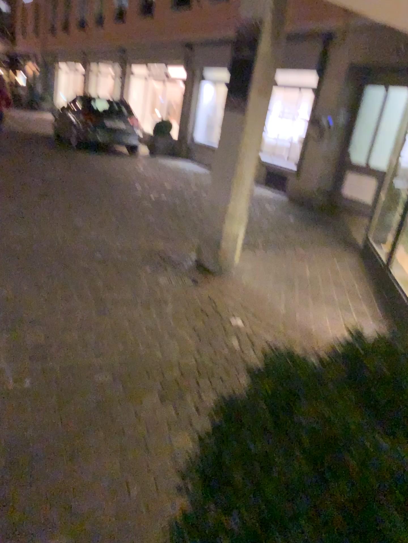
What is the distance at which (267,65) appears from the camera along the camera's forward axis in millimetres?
3482

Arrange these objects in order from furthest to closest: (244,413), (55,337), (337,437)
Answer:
(55,337), (244,413), (337,437)

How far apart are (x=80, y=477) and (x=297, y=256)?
11.9 feet

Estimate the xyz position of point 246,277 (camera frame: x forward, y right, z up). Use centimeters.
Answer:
(398, 38, -11)

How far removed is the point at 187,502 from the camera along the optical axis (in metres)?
1.38

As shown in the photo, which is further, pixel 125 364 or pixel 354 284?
pixel 354 284

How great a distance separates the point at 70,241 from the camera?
14.0 feet

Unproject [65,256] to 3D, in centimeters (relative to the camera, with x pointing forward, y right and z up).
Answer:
(387, -117, 8)

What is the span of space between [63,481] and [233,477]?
1094mm

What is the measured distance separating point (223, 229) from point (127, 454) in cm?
238

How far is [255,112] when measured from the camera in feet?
11.7

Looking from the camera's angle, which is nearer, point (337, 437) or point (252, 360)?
point (337, 437)

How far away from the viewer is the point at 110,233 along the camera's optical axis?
4.70 m

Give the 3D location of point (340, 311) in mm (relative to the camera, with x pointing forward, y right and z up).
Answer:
(3535, 1067, -362)

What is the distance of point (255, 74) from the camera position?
3514 mm

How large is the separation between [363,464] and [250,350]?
2.20 m

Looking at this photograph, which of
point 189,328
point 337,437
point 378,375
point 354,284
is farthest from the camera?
point 354,284

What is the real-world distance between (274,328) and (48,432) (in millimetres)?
1672

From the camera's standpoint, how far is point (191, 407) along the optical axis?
2146 mm

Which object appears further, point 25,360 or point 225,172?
point 225,172

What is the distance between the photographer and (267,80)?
3.51 metres

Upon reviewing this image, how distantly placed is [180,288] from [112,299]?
23.3 inches

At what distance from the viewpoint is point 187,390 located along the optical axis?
2275mm
